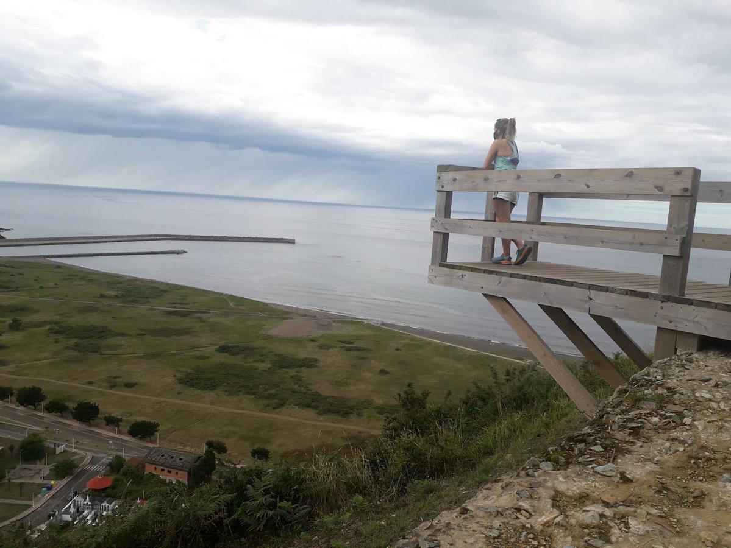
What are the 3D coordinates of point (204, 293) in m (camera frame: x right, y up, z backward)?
(-20.68, -2.55, -70.56)

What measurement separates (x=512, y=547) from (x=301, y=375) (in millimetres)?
36509

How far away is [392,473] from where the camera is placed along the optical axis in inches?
262

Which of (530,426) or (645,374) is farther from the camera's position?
(530,426)

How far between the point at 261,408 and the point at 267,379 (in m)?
5.55

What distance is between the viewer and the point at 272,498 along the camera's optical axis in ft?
20.2

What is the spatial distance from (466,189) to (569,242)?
5.12 feet

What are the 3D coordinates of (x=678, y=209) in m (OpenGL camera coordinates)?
(3.10, 0.64, -5.44)

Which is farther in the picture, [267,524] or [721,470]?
[267,524]

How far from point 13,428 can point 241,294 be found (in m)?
45.5

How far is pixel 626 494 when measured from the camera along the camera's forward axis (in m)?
3.98

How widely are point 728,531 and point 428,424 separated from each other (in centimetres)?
570

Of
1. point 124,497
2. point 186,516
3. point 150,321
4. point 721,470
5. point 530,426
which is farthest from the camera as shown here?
point 150,321

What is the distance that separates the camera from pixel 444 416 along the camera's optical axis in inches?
368

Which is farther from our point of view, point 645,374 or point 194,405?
point 194,405

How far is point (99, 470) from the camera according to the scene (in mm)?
26125

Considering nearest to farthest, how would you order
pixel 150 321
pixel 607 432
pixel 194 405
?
pixel 607 432 → pixel 194 405 → pixel 150 321

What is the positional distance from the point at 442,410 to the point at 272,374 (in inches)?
1234

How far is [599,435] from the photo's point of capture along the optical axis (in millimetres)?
4895

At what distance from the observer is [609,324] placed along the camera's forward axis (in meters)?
7.52

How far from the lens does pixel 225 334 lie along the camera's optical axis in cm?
5106

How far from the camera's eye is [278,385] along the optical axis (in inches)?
1455

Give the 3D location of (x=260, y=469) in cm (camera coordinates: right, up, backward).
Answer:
(-129, -240, -673)
